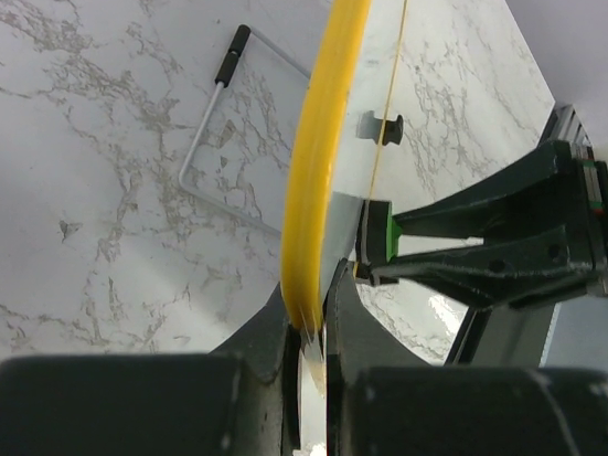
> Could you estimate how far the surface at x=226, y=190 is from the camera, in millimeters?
Relative to the camera, the surface at x=226, y=190 sits at a depth of 310 millimeters.
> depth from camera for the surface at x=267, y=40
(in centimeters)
From where the picture was taken, the surface at x=267, y=40 is about 36 centimeters away.
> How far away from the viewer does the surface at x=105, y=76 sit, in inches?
The depth of the surface at x=105, y=76 is 11 inches.
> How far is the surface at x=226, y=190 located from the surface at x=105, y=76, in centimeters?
The surface at x=226, y=190 and the surface at x=105, y=76 are 10 centimeters apart.
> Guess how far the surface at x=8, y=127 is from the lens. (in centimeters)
Seen from the camera, the surface at x=8, y=127 lies at a depth of 23 centimeters.
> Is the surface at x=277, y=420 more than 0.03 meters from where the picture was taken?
Yes
